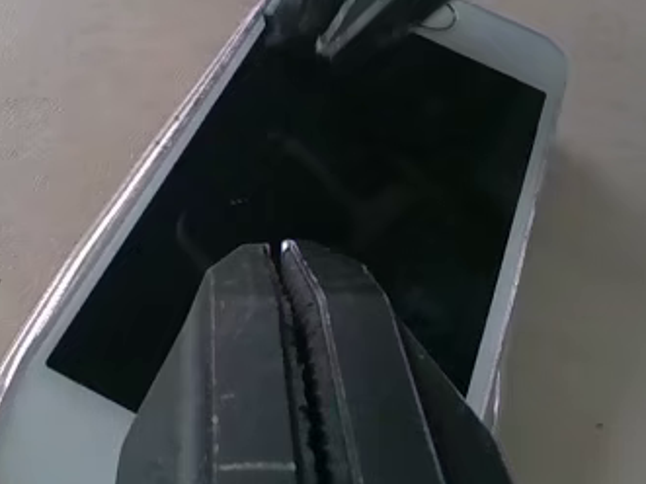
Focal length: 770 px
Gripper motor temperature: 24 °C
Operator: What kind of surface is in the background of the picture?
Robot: It is a plain, flat, light beige-grey surface.
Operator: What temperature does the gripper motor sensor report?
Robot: 24 °C
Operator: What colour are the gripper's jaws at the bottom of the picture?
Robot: Dark grey or black
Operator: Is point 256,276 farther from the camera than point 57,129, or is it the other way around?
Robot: Point 57,129 is farther.
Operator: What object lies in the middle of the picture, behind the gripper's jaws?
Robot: It is a smartphone with its screen facing up.
